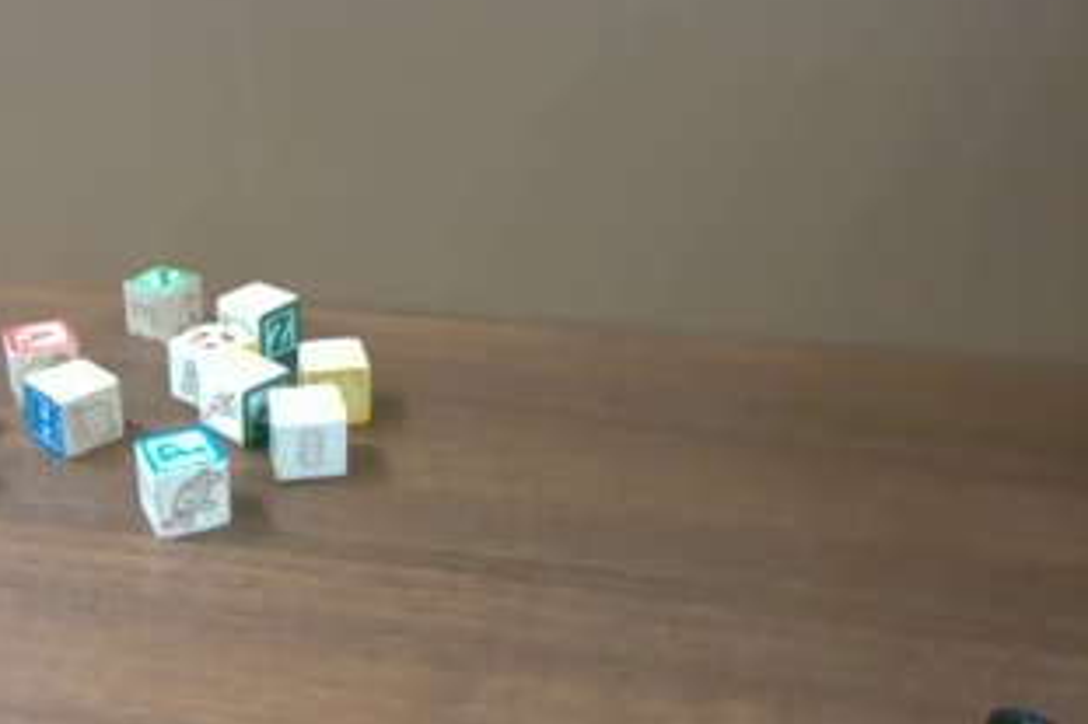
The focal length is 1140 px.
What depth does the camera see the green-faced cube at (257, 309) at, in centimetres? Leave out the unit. 55.4
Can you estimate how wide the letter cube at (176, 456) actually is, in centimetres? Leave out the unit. 3.2
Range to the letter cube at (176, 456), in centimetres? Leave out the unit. 43.4
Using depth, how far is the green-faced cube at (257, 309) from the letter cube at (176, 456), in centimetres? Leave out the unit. 13.6
